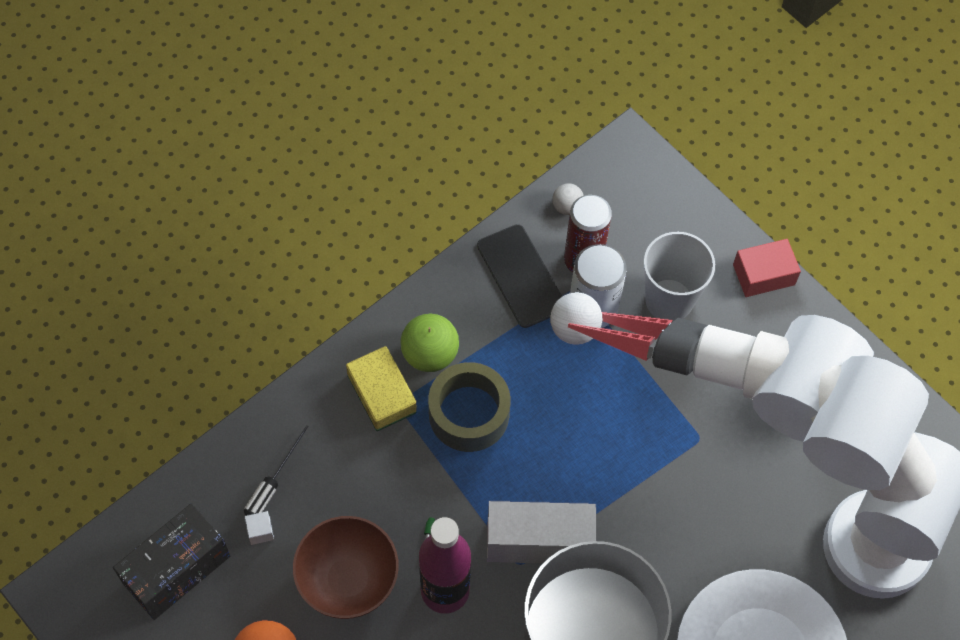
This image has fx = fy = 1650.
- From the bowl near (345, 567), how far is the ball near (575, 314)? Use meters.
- 0.4 m
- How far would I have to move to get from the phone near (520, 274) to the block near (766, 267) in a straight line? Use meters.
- 0.3 m
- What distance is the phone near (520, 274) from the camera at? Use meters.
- 2.2 m
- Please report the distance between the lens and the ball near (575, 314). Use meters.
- 1.9 m
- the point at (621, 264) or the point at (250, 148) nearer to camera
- The point at (621, 264)
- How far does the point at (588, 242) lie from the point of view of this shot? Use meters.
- 2.1 m
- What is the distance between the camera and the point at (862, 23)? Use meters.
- 3.4 m
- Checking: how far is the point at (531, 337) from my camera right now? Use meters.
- 2.2 m
